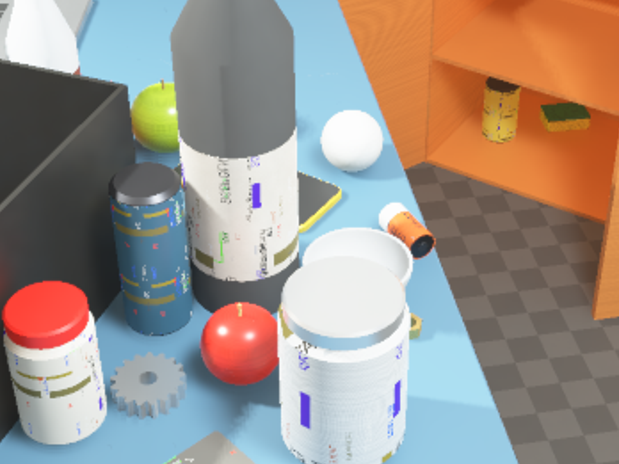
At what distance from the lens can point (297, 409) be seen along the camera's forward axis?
0.823 meters

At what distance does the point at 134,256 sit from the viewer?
0.910 m

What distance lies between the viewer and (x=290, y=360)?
2.627ft

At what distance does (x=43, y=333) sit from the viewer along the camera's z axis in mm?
809

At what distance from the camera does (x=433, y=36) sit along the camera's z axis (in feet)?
7.067

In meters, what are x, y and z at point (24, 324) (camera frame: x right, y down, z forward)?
(-0.188, 0.061, 0.816)

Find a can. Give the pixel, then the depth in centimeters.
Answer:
[152,248], 90.3 centimeters

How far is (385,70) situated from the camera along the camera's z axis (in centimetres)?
213.2

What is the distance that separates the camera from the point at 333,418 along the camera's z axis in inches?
31.90

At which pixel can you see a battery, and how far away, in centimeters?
(406, 230), 102.4 centimeters

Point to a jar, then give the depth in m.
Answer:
[54, 363], 0.821 m

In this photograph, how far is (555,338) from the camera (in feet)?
6.346
